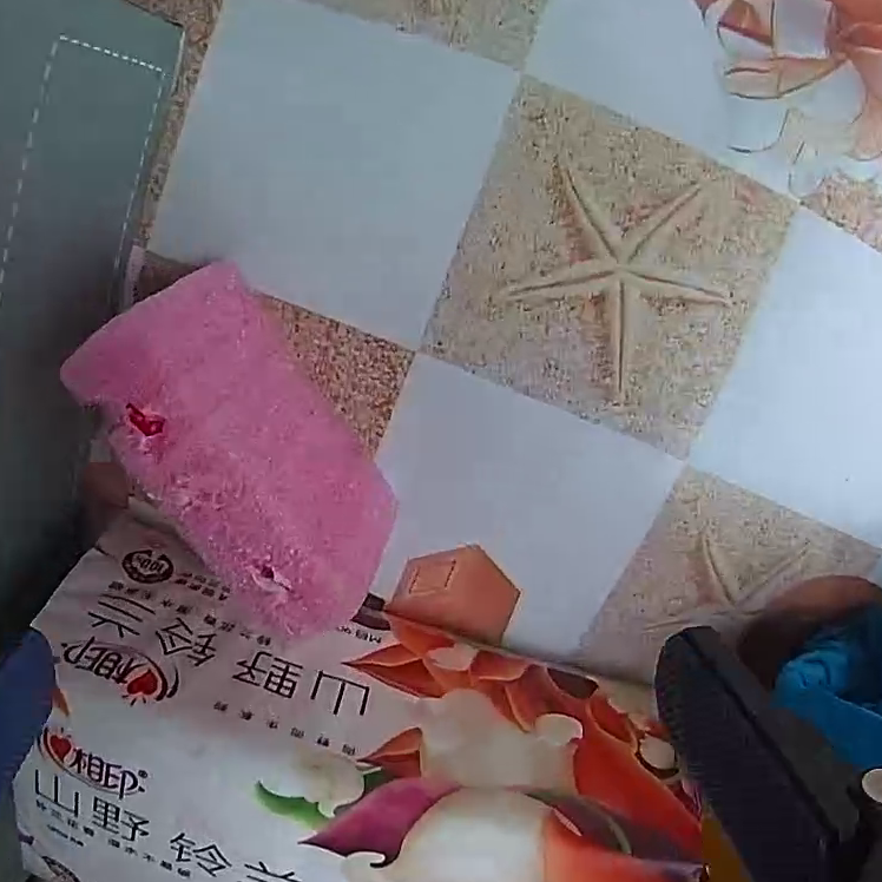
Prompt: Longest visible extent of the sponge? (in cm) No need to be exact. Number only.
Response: 7

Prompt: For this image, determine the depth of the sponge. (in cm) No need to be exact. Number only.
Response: 12

